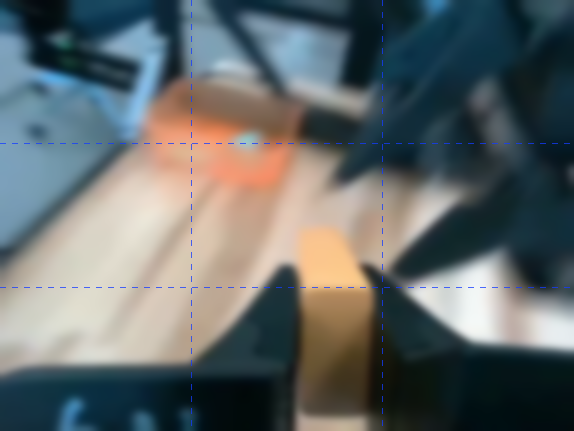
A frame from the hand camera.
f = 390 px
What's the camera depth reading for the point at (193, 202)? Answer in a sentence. The camera is 48.1 centimeters from the point at (193, 202).
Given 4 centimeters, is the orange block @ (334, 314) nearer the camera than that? No
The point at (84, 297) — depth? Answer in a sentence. Its depth is about 37.2 centimeters.
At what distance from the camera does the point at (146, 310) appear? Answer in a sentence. It's 37.2 centimeters away.
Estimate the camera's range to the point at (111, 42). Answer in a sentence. It's roughly 68.6 centimeters from the lens.
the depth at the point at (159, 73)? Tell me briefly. Estimated at 54.6 centimeters.
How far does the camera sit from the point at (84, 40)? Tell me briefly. 66.4 centimeters from the camera.
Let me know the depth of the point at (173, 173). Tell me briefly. Depth: 51.2 centimeters.
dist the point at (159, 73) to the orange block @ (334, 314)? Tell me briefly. About 55.1 centimeters.
